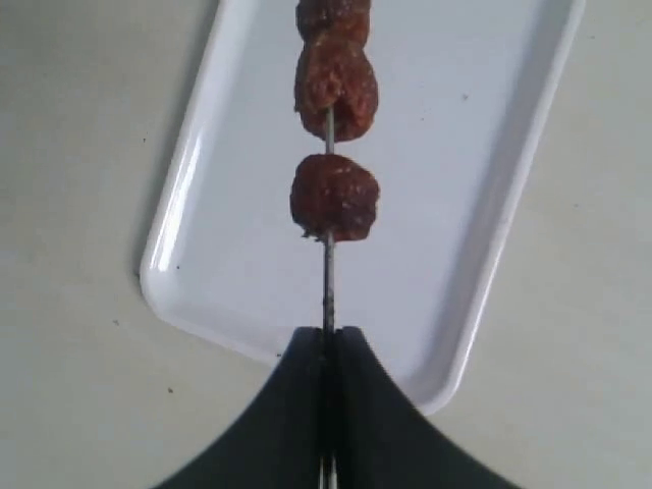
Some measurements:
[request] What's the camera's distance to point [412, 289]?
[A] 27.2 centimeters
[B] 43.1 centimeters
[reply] [A] 27.2 centimeters
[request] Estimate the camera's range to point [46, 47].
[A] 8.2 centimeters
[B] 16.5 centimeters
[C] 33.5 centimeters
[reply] [C] 33.5 centimeters
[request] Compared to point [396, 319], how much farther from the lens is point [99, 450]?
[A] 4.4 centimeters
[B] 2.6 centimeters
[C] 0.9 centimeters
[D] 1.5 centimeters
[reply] [A] 4.4 centimeters
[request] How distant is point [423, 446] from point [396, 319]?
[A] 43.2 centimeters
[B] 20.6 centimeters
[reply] [B] 20.6 centimeters
